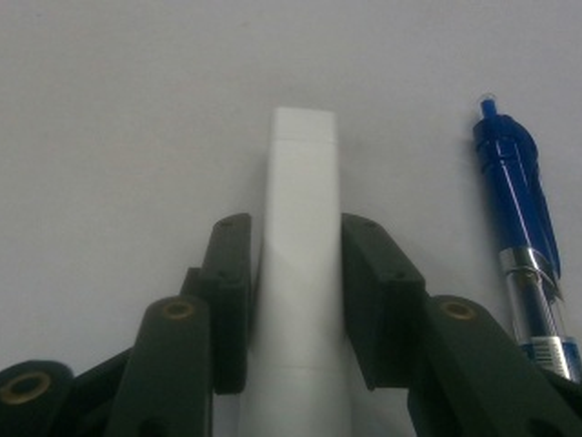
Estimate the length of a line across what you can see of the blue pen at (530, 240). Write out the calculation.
Real span ≈ 1.4 cm
Edges: (499, 247), (553, 236)
Span in pixels = √((553 − 499)² + (247 − 236)²) = 55 px
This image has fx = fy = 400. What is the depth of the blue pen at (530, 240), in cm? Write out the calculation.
Depth = focal length × real span / span in pixels = 400 × 1.4 / 55 = 10.2 cm
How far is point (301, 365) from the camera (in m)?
0.07
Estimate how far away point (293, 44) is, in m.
0.16
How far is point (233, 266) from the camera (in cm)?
7.1
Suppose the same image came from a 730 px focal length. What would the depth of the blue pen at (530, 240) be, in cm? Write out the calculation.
Depth = focal length × real span / span in pixels = 730 × 1.4 / 55 = 18.6 cm
